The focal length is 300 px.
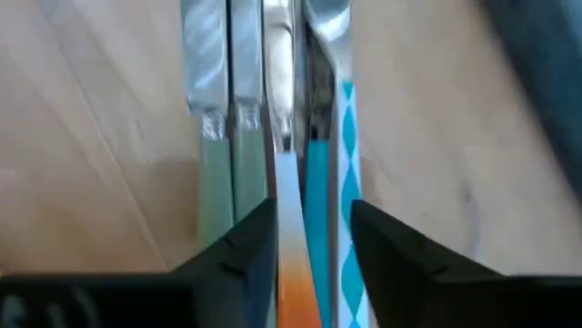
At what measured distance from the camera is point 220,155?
0.361 ft

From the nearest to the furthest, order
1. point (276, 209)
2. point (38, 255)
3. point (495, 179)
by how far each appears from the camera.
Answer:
point (276, 209)
point (38, 255)
point (495, 179)

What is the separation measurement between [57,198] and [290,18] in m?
0.118

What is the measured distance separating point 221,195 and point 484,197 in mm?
126

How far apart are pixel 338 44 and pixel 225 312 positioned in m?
0.100

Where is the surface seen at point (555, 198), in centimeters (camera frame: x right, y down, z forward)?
(13.5, 1.8, 15.0)

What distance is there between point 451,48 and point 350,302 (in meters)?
0.120

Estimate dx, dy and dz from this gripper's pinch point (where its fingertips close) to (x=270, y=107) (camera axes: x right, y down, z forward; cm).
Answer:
(-1.8, -4.0, 0.3)

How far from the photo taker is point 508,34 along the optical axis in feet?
0.454

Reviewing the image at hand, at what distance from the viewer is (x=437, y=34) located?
0.442ft

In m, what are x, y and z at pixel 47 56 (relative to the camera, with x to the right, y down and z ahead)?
(-0.096, -0.042, 0.116)

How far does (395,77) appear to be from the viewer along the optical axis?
0.133 meters

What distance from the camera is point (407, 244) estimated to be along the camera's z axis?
2.83 inches

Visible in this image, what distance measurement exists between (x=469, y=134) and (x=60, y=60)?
18.1cm

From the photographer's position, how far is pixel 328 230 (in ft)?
0.370

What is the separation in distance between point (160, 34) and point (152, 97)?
0.084ft

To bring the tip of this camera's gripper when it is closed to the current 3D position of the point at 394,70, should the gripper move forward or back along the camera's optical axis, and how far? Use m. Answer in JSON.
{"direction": "forward", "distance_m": 0.024}

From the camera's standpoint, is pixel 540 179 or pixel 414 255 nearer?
pixel 414 255

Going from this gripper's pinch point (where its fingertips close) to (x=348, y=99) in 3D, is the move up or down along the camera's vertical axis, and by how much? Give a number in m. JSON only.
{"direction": "up", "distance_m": 0.043}

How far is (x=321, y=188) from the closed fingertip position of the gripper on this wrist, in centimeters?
1.0

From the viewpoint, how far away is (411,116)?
0.447 ft

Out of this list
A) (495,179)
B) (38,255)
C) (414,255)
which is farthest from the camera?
(495,179)

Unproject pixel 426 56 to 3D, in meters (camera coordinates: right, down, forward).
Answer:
(0.062, -0.048, 0.135)

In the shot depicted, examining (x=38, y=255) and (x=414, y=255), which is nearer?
(x=414, y=255)

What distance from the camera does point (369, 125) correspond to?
0.438 feet

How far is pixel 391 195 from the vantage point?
13.9cm
